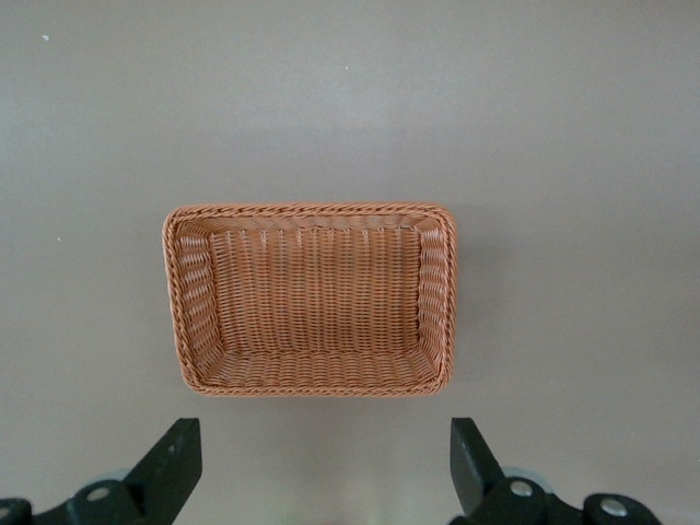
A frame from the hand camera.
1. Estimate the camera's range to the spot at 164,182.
about 0.532m
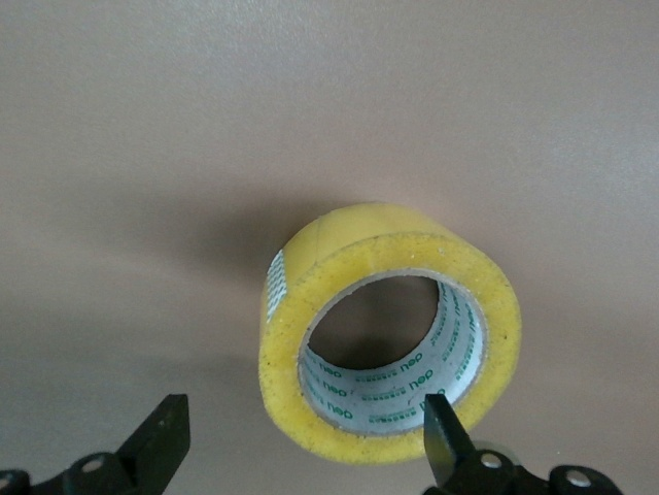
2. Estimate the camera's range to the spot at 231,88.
about 0.153m
